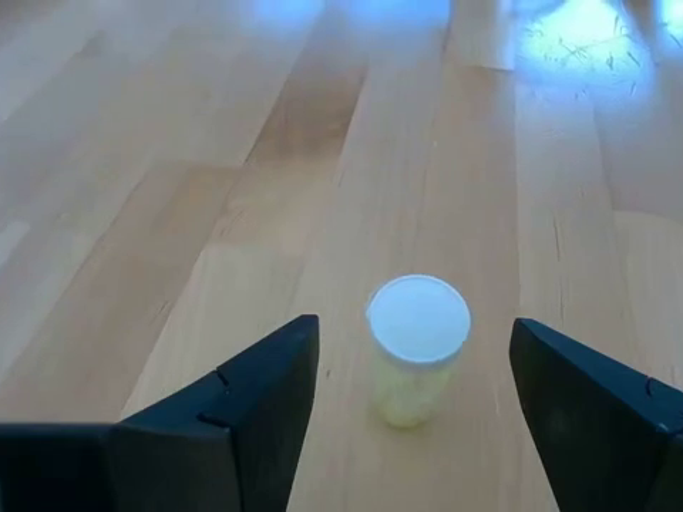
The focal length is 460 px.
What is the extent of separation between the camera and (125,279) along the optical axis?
0.203m

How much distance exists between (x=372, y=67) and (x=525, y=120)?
0.339 ft

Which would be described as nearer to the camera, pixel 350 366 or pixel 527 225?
pixel 350 366

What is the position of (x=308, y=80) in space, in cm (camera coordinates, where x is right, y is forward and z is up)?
(-2.0, 28.9, 10.9)

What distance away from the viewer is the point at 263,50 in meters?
0.312

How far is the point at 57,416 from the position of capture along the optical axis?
0.552 feet

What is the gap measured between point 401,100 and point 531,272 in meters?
0.136

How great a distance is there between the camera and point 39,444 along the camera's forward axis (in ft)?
0.118

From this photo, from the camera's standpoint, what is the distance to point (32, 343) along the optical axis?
0.186 m

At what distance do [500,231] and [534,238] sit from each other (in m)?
0.016

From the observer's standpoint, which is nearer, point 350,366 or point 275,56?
point 350,366

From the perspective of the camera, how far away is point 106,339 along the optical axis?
18.6 centimetres

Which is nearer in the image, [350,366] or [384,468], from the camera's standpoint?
[384,468]

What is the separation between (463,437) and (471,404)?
0.041 feet

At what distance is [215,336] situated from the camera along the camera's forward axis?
7.28 inches

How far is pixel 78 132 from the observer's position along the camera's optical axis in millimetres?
263

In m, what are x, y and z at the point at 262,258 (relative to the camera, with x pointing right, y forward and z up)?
(-0.035, 0.208, -0.001)

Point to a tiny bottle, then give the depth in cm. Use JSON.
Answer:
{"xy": [417, 349], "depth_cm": 11.4}
